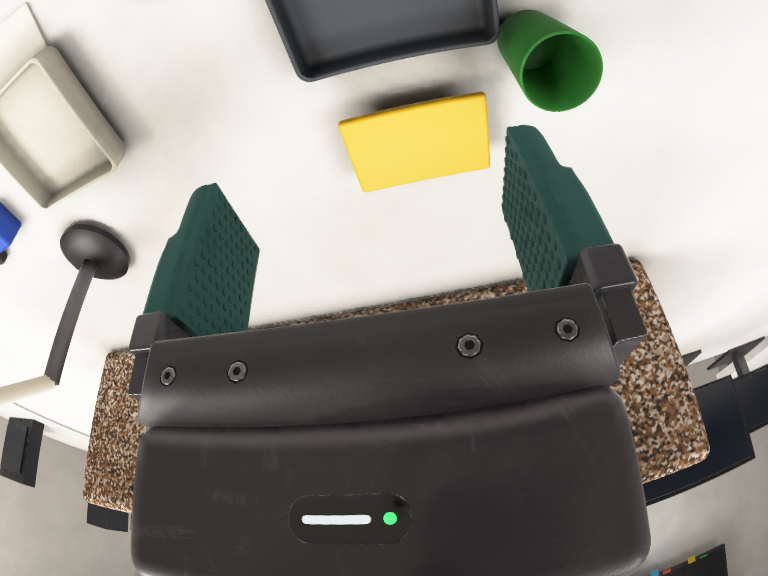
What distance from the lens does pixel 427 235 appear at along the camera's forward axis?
16.51 inches

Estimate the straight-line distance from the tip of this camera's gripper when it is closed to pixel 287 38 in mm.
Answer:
159

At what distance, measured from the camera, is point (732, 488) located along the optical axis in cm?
201.9

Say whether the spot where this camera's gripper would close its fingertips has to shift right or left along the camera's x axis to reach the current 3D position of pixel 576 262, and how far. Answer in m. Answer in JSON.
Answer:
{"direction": "right", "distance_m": 0.049}

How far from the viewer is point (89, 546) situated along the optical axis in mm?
2324

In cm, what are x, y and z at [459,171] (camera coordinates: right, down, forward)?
(6.2, -9.6, 30.1)

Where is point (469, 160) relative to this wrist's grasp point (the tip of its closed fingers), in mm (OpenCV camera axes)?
(75, -70, 165)

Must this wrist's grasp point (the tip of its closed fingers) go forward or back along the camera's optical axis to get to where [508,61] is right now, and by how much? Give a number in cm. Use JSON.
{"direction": "forward", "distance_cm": 9.2}

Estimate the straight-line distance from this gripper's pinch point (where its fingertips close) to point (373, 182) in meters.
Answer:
0.187

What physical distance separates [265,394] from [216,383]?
0.038 feet

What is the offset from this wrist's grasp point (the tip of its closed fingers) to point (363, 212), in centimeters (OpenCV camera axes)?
(-1.5, -4.4, 25.7)

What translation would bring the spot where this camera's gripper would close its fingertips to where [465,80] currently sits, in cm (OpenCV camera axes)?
(7.0, -13.0, 14.0)

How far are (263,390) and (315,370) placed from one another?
1.1 centimetres

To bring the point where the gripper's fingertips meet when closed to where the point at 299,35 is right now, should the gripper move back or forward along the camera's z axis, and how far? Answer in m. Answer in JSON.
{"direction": "forward", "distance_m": 0.093}

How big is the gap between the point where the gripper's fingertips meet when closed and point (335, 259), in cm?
32.0

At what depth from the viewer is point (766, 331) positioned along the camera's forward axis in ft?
2.967

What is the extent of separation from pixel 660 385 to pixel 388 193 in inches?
15.35

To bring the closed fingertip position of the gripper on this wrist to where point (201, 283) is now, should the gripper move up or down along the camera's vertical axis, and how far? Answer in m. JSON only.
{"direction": "down", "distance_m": 0.031}

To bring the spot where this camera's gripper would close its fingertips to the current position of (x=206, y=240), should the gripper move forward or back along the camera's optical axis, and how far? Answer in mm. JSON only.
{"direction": "back", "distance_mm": 20}

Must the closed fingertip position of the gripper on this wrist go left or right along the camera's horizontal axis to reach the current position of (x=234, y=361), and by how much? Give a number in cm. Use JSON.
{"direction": "left", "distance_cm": 2.3}
